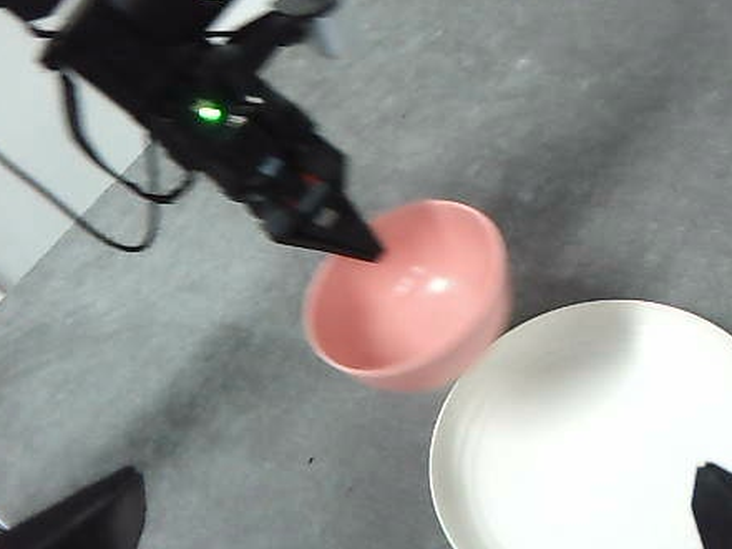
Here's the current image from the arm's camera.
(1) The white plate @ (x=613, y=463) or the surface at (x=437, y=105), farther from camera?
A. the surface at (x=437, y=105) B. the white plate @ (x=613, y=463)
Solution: A
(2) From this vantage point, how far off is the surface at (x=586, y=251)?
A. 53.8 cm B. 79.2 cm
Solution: A
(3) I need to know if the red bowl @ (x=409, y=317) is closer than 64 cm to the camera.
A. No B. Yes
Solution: B
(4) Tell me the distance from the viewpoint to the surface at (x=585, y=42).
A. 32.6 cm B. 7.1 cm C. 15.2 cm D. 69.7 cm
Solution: D
